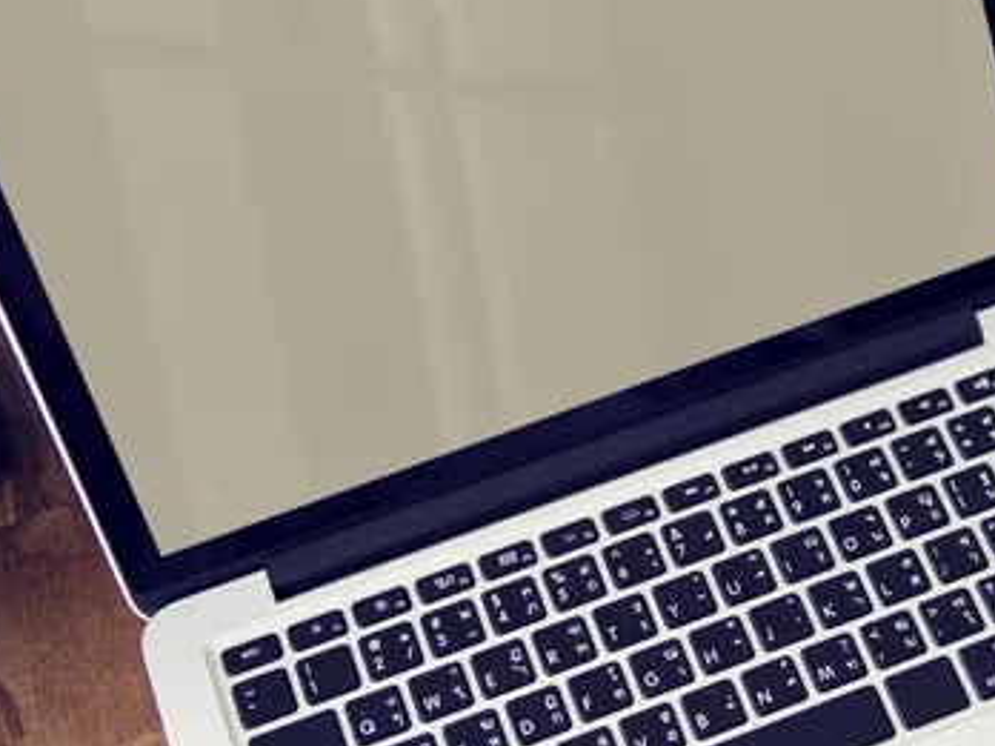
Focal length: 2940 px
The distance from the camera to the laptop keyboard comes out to 33.4 inches.
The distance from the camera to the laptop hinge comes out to 34.5 inches.
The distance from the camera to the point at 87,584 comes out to 35.6 inches.
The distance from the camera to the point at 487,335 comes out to 33.7 inches.
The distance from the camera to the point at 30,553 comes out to 35.8 inches.
